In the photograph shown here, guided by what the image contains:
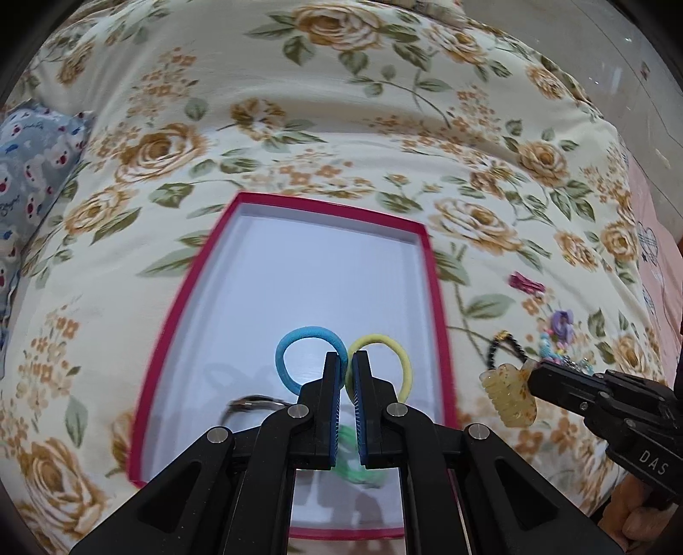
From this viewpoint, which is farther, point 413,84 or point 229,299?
point 413,84

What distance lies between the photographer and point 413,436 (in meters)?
0.066

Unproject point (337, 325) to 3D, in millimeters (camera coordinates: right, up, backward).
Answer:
(-8, -27, -216)

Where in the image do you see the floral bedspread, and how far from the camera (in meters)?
(299, 106), 0.377 meters

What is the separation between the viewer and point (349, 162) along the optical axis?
38.0 cm

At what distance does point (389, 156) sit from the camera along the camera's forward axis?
0.404 meters

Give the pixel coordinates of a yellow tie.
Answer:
(395, 348)

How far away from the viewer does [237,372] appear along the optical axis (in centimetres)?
17.6

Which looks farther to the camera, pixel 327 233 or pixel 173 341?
pixel 327 233

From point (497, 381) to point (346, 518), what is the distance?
5.13 inches

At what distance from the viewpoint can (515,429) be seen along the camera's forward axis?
0.559 ft

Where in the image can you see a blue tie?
(299,342)

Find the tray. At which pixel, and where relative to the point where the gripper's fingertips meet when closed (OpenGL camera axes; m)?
[429,273], offset (0.081, 0.053, -0.115)

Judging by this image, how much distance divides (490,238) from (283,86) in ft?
1.379

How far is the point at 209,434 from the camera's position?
6.4 centimetres

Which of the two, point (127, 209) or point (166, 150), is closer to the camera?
point (127, 209)

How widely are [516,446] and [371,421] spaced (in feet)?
0.605

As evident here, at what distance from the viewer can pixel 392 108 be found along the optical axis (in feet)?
1.326

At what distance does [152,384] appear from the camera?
0.136m

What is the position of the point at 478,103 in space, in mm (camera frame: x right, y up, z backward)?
(290, 415, -412)

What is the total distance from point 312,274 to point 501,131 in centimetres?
56.9
